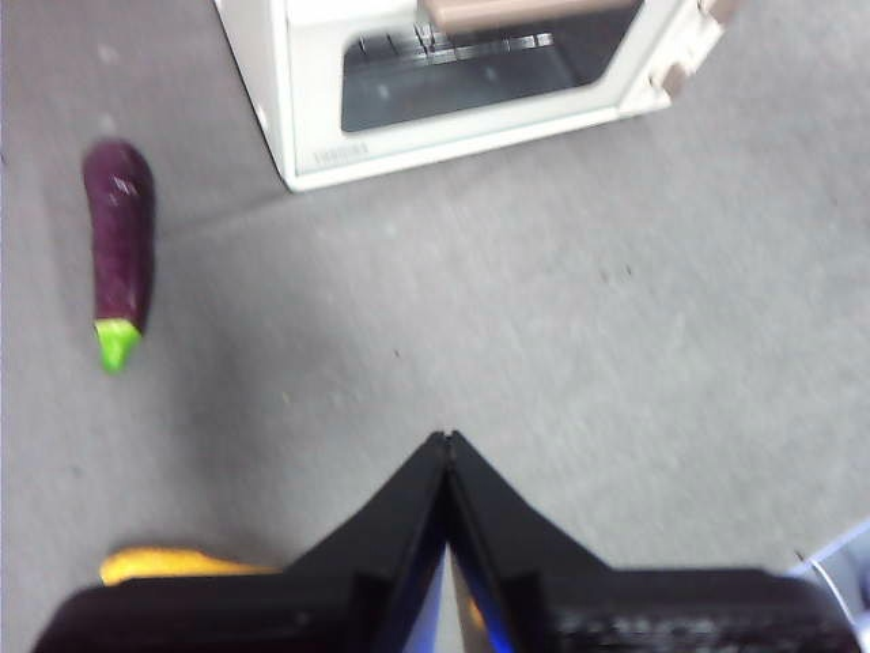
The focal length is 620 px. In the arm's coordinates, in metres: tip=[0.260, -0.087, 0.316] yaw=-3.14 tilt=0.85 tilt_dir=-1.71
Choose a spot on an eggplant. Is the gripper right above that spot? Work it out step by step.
Eggplant: pixel (120, 244)
Spot straight below the gripper: (372, 595)
Gap right in the picture: about -0.186 m
Gap up in the picture: about 0.217 m
Picture right, in the arm's axes = (cos(yaw), sin(yaw)) = (cos(-3.14), sin(-3.14)) = (-1.000, -0.002)
Picture up, in the arm's axes = (-sin(yaw), cos(yaw)) = (0.002, -1.000)
Move = gap right * picture right + gap up * picture up = -0.186 * (-1.000, -0.002) + 0.217 * (0.002, -1.000) = (0.186, -0.217) m
New position = tip + move = (0.260, -0.087) + (0.186, -0.217) = (0.446, -0.304) m
Distance to move = sqrt(0.186^2 + (-0.217)^2) = 0.286 m
Lined up (within 0.02 m)? 0.286 >= 0.02, so no
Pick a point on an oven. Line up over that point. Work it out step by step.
Oven: pixel (464, 82)
Spot straight below the gripper: (372, 595)
Gap right in the picture: about 0.047 m
Gap up in the picture: about 0.354 m
Picture right, in the arm's axes = (cos(yaw), sin(yaw)) = (cos(-3.14), sin(-3.14)) = (-1.000, -0.002)
Picture up, in the arm's axes = (-sin(yaw), cos(yaw)) = (0.002, -1.000)
Move = gap right * picture right + gap up * picture up = 0.047 * (-1.000, -0.002) + 0.354 * (0.002, -1.000) = (-0.046, -0.354) m
New position = tip + move = (0.260, -0.087) + (-0.046, -0.354) = (0.214, -0.441) m
Distance to move = sqrt((-0.046)^2 + (-0.354)^2) = 0.357 m
Lined up already (within 0.02 m)? 0.357 >= 0.02, so no
